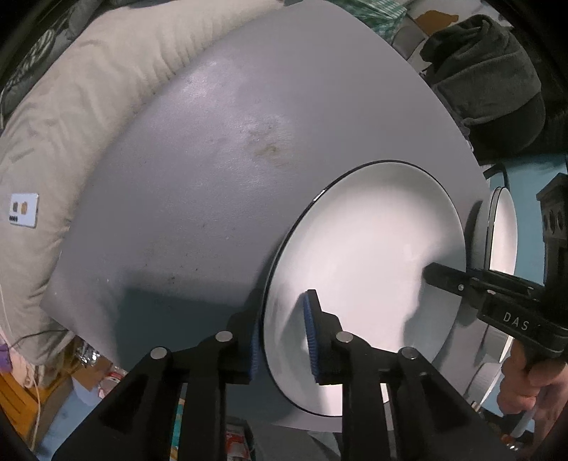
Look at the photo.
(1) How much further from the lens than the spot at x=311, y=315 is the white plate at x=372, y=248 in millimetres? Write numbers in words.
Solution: Thirty-five millimetres
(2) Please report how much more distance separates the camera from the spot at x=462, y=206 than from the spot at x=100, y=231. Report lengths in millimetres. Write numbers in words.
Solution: Eighty-nine millimetres
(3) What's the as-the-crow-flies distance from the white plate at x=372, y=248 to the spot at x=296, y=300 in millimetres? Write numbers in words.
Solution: Fifty-eight millimetres
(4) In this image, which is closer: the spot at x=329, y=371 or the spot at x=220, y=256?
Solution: The spot at x=329, y=371
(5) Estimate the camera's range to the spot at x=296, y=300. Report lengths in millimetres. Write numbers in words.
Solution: One hundred sixteen millimetres
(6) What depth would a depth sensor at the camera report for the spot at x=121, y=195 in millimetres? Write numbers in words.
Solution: Ninety millimetres
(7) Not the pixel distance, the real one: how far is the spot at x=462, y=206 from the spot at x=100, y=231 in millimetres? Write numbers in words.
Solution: Three hundred ten millimetres
